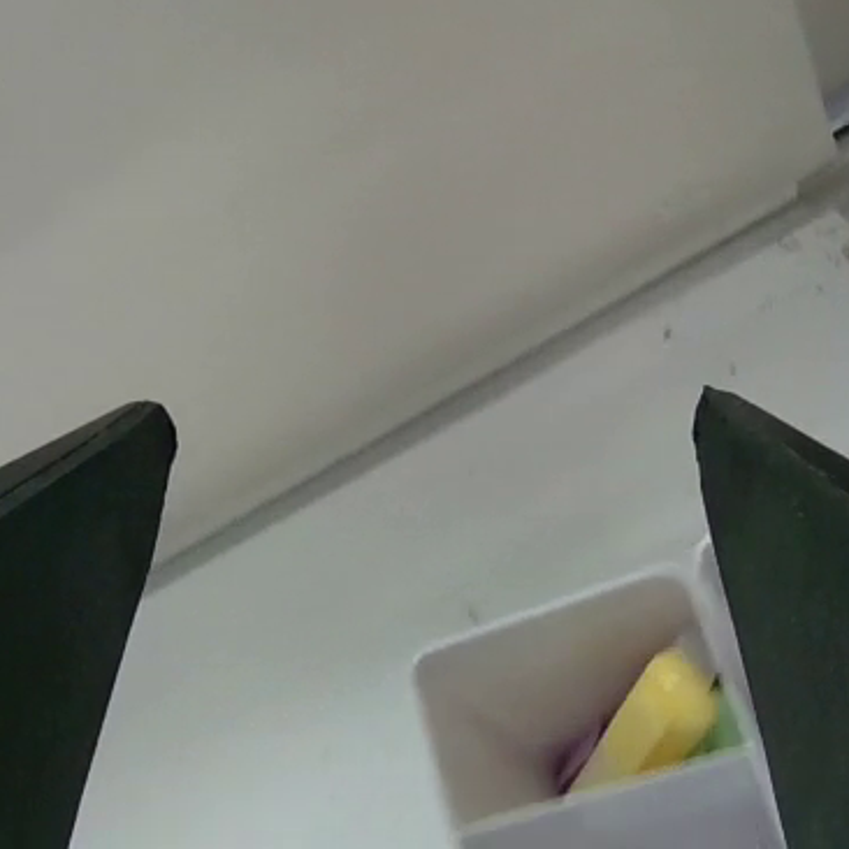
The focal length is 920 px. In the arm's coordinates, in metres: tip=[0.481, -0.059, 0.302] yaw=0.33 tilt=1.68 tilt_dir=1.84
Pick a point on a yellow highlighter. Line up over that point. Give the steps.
Yellow highlighter: at (669, 710)
Spot straight below the gripper: (728, 753)
Offset right in the picture ≈ -0.014 m
Offset up in the picture ≈ 0.013 m
Picture right, in the arm's axes = (cos(yaw), sin(yaw)) = (cos(0.33), sin(0.33)) = (0.946, 0.324)
Picture up, in the arm's axes = (-sin(yaw), cos(yaw)) = (-0.324, 0.946)
Move = offset right × picture right + offset up × picture up = -0.014 × (0.946, 0.324) + 0.013 × (-0.324, 0.946) = (-0.017, 0.008) m
Target = tip + move = (0.481, -0.059) + (-0.017, 0.008) = (0.464, -0.051) m
Length of the move = √((-0.017)² + 0.008²) = 0.019 m
Lined up to begin with (within 0.02 m)? 0.019 < 0.02, so yes
